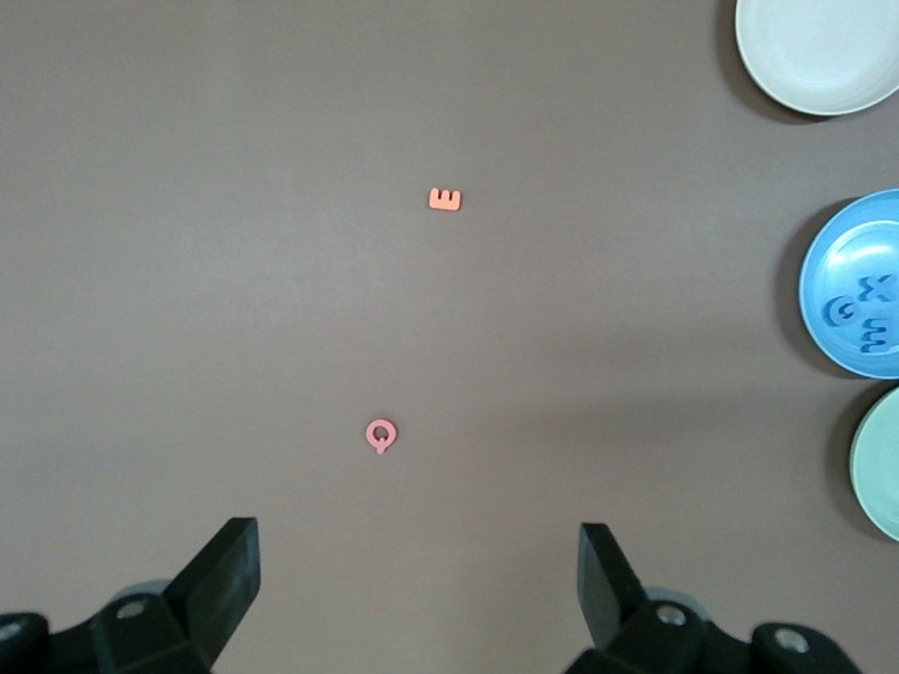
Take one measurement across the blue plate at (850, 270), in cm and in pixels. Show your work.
True size ≈ 17.2 cm
Edges: (849, 205), (849, 369)
Size in pixels = 369 − 205 = 164 px
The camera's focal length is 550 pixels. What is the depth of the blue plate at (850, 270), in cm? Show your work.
Depth = focal length × true size / size in pixels = 550 × 17.2 / 164 = 57.7 cm
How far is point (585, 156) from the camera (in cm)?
58.0
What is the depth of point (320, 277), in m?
0.598
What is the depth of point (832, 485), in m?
0.610
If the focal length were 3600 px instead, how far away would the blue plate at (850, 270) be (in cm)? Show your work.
Depth = focal length × true size / size in pixels = 3600 × 17.2 / 164 = 377.6 cm
